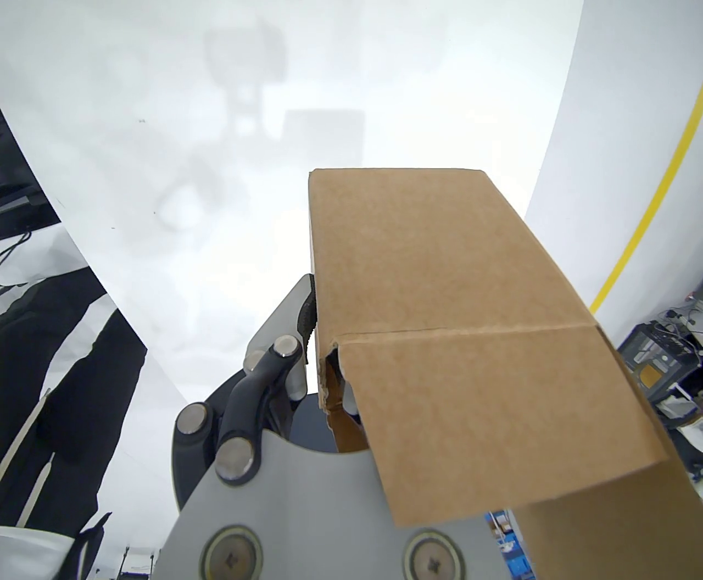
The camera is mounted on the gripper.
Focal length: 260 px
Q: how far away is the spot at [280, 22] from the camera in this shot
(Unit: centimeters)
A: 22.0 centimeters
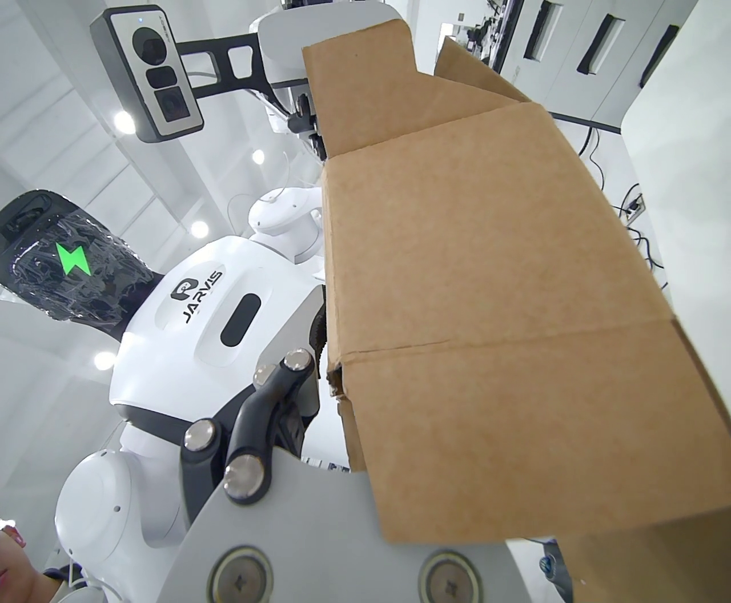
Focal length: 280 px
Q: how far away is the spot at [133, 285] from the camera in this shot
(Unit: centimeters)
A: 41.0 centimeters
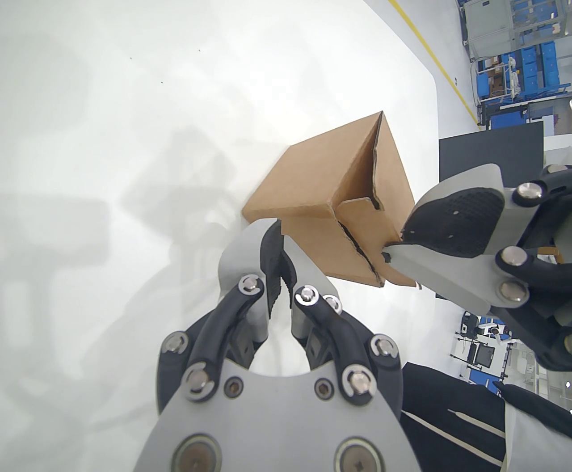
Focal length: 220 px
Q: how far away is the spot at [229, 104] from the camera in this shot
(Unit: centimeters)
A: 15.2 centimeters
